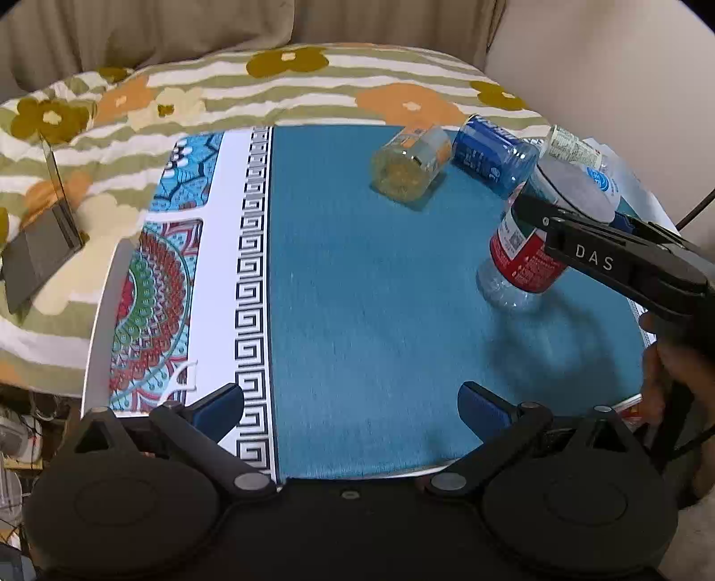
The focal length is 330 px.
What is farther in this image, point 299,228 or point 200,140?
point 200,140

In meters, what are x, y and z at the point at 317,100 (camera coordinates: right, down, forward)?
(-0.083, -0.536, 0.729)

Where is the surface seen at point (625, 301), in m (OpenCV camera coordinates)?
(0.320, -0.011, 0.290)

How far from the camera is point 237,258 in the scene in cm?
27.0

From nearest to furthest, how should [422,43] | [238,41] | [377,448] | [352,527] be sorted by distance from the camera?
[352,527] < [377,448] < [238,41] < [422,43]

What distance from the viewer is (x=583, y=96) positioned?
2.359 feet

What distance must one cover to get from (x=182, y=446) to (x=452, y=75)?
1.251 m

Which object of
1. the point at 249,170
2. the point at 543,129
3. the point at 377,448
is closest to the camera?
the point at 377,448

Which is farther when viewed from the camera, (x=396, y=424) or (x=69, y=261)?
(x=69, y=261)

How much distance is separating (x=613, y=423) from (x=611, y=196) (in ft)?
1.254

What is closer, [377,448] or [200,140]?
[377,448]

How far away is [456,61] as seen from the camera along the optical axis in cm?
102.9

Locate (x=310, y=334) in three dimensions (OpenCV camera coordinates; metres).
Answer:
(-0.029, 0.018, 0.245)

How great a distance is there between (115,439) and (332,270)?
222 millimetres

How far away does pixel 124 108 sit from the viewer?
721 mm

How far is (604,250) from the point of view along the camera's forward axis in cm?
11.5

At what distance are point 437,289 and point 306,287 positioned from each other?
0.355 ft

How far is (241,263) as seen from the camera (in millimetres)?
268

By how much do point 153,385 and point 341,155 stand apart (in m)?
0.300

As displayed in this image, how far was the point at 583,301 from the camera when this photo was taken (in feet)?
0.927

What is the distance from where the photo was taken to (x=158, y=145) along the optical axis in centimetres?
62.5

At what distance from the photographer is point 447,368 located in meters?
0.240

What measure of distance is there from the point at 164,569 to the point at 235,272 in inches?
9.81
